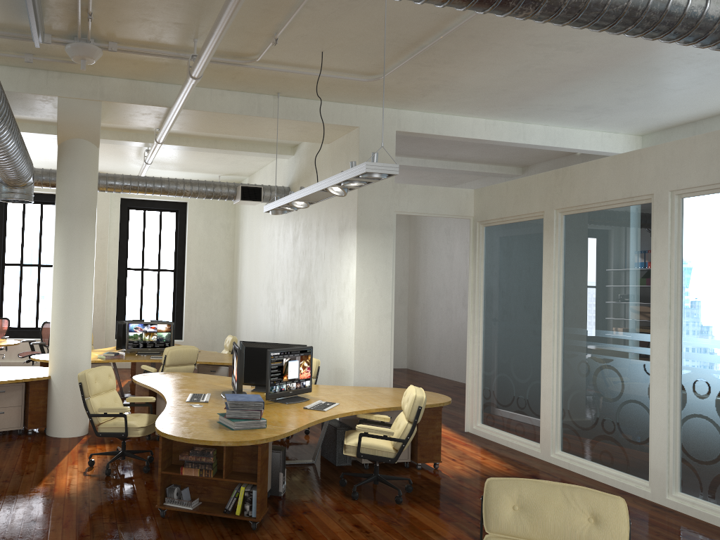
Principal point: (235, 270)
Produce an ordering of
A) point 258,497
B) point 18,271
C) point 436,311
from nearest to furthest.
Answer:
point 258,497 → point 436,311 → point 18,271

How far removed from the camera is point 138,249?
22.3m

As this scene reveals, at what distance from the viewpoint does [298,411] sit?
5.96 meters

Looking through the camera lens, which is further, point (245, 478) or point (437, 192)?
point (437, 192)

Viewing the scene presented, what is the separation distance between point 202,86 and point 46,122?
327cm

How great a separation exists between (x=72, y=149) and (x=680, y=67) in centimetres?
695

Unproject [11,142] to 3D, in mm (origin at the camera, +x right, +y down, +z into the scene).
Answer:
(-2477, -1412, 6899)

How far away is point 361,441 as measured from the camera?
5.74 metres

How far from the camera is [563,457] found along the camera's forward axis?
7.06 meters

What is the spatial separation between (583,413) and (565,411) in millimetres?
262

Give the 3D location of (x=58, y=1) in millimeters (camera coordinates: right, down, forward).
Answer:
(-1605, -2427, 5642)

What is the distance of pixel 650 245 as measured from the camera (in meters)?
6.14

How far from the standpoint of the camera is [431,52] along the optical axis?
257 inches

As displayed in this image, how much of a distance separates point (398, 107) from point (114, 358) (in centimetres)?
565

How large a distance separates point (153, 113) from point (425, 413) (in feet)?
16.2

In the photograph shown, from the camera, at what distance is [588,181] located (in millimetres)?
6832

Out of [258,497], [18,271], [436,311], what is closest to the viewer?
[258,497]

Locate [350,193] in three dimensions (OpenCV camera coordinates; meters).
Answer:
(1.59, -1.06, 8.62)

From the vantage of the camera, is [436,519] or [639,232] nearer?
[436,519]

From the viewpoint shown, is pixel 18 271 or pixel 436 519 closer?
pixel 436 519

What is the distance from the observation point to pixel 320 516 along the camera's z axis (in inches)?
207

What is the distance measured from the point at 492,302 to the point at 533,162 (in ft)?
14.9

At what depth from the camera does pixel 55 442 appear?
292 inches
